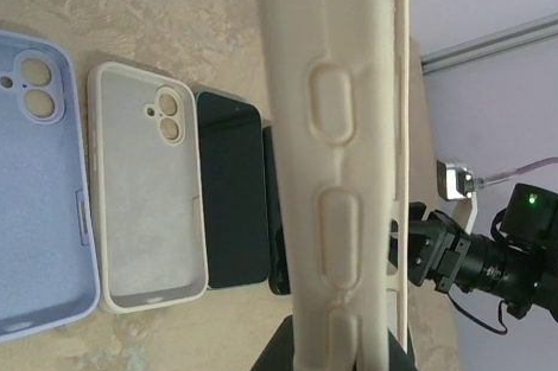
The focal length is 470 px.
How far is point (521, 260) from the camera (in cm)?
47.4
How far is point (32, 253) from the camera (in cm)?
23.0
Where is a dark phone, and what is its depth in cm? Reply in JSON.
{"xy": [232, 152], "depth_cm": 36.0}
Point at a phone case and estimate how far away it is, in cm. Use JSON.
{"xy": [141, 113], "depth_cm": 30.2}
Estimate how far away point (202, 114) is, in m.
0.34
